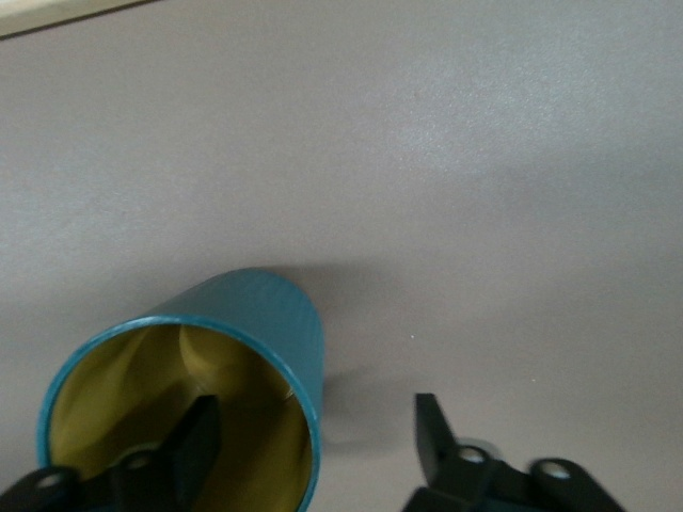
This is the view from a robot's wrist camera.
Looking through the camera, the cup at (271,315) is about 139 mm away.
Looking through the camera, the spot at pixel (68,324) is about 208 mm away.
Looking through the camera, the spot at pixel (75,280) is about 205 mm away.
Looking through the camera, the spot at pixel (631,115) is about 196 mm away.
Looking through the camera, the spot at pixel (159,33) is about 191 mm away.
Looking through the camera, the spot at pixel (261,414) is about 202 mm away.
